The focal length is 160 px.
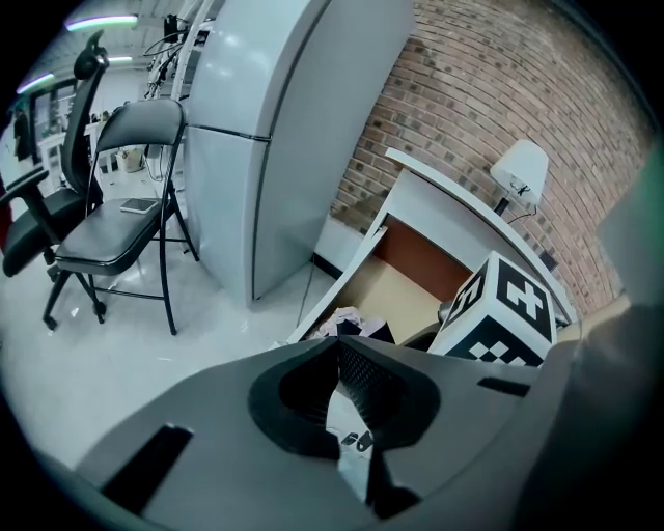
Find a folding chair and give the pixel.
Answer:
[114, 224]

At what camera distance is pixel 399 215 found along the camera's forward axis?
9.82 inches

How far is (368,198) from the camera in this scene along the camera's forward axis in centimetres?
76.8

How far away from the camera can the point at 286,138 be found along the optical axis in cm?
32.4

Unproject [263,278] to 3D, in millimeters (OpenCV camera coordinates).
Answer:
(-298, 70, 638)

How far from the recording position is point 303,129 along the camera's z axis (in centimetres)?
34.2

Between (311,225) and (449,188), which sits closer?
(449,188)

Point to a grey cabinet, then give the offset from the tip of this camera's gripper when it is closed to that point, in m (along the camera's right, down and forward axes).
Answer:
(270, 134), offset (-0.147, -0.340, 0.169)

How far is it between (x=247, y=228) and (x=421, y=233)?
41.9cm

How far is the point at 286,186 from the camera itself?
1.448 ft

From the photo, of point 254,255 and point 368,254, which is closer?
point 368,254

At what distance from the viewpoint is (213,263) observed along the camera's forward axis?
0.615 metres

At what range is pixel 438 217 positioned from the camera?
21.9cm

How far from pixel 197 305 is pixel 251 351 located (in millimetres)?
325

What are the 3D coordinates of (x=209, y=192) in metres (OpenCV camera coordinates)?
(-0.391, -0.222, 0.397)

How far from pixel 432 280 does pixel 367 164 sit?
649mm

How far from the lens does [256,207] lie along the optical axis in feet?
1.275

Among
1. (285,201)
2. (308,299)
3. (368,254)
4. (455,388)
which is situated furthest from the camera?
(308,299)

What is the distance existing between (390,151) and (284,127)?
28.2cm
